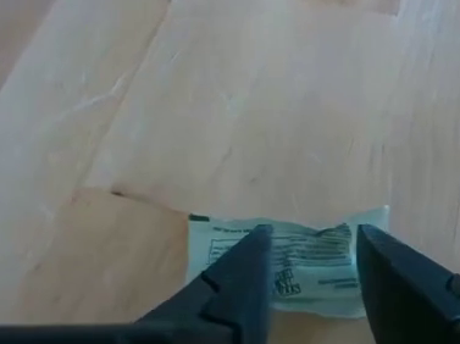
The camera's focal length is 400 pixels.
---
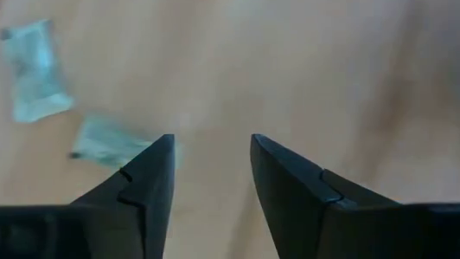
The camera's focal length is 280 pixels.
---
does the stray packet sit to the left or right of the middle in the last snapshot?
left
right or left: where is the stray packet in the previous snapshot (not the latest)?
right
